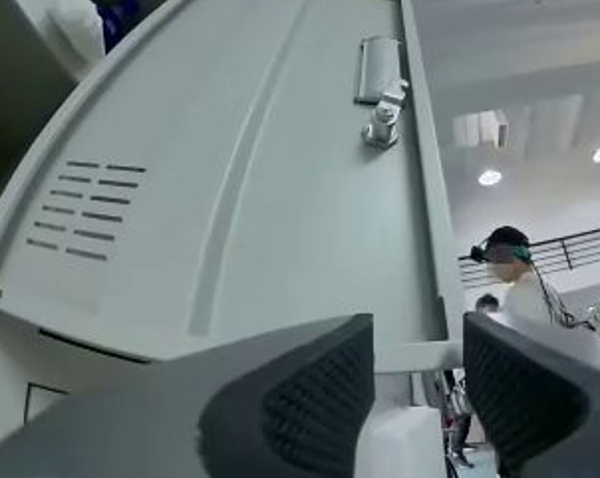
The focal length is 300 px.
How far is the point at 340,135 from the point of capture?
16.8 cm

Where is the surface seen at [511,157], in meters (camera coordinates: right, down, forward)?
(3.937, -1.456, 4.582)

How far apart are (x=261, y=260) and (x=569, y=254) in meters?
7.157

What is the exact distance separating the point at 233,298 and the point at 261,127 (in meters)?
0.095

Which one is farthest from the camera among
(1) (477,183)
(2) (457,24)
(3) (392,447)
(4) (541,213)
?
(1) (477,183)

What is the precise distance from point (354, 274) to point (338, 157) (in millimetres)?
64

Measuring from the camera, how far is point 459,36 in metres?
1.153

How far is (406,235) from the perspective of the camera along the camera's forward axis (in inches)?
5.59

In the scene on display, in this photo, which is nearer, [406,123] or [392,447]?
[406,123]

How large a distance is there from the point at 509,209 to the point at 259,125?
6.388 m

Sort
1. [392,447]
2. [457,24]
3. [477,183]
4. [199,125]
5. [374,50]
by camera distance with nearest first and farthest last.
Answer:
[199,125]
[374,50]
[392,447]
[457,24]
[477,183]

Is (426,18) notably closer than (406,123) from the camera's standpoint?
No

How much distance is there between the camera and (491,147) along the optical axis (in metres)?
4.556

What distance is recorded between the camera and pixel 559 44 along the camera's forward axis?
0.925 m

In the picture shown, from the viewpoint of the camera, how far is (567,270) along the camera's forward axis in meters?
4.759

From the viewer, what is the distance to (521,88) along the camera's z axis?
108.1 cm

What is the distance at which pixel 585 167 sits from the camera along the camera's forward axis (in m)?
4.255

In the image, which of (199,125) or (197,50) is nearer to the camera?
(199,125)

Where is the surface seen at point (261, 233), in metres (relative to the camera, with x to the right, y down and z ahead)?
(-0.019, -0.003, 0.159)

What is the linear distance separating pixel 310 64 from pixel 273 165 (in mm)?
96

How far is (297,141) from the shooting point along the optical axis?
0.560ft

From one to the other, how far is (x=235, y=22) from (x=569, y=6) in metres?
1.730

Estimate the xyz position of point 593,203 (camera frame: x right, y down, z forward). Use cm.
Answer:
(576.0, -43.2, 412.8)
